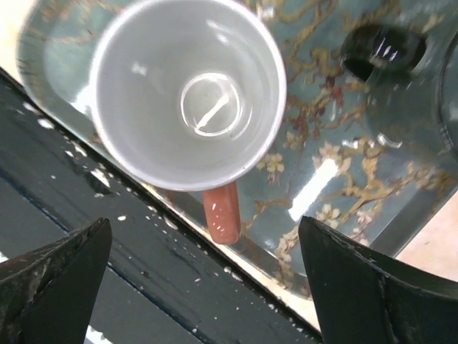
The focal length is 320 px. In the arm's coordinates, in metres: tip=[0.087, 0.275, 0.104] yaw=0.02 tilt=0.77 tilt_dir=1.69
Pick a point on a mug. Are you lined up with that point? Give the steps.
Mug: at (188, 81)
Where the gripper would land if it went straight down: (207, 218)
Gap right in the image ≈ -0.021 m
Gap up in the image ≈ 0.081 m
Image right, in the arm's axes = (cos(yaw), sin(yaw)) = (cos(0.02), sin(0.02)) = (1.000, 0.020)
Image up, in the arm's axes = (-sin(yaw), cos(yaw)) = (-0.020, 1.000)
Move = gap right × image right + gap up × image up = -0.021 × (1.000, 0.020) + 0.081 × (-0.020, 1.000) = (-0.023, 0.081) m
New position = tip + move = (0.087, 0.275) + (-0.023, 0.081) = (0.064, 0.356) m
Length of the move = √((-0.023)² + 0.081²) = 0.084 m
Lined up (within 0.02 m)? 0.084 ≥ 0.02, so no
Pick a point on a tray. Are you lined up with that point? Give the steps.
Tray: at (377, 197)
Where the gripper would land if it went straight down: (207, 218)
Gap right in the image ≈ 0.115 m
Gap up in the image ≈ 0.000 m
Image right, in the arm's axes = (cos(yaw), sin(yaw)) = (cos(0.02), sin(0.02)) = (1.000, 0.020)
Image up, in the arm's axes = (-sin(yaw), cos(yaw)) = (-0.020, 1.000)
Move = gap right × image right + gap up × image up = 0.115 × (1.000, 0.020) + 0.000 × (-0.020, 1.000) = (0.115, 0.002) m
New position = tip + move = (0.087, 0.275) + (0.115, 0.002) = (0.202, 0.277) m
Length of the move = √(0.115² + 0.002²) = 0.115 m
Lined up (within 0.02 m)? 0.115 ≥ 0.02, so no
